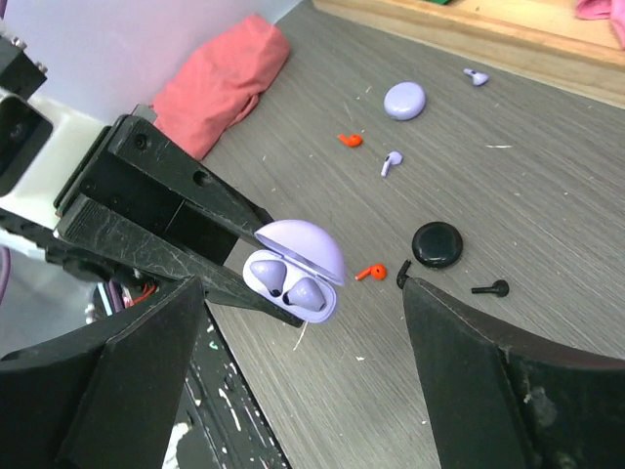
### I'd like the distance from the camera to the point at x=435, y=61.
Estimated at 485 mm.

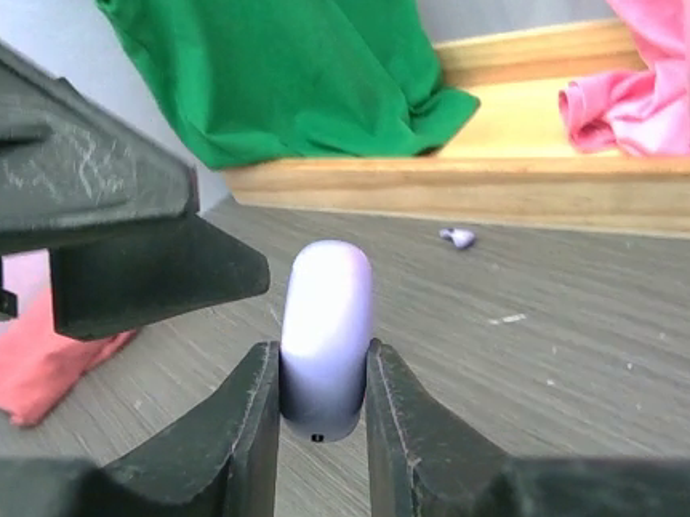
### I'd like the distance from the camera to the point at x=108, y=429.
Estimated at 476 mm.

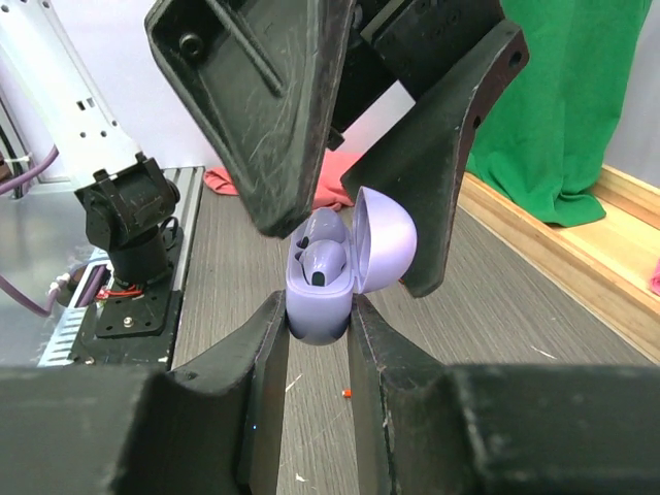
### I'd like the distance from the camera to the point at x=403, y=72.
Estimated at 170 mm.

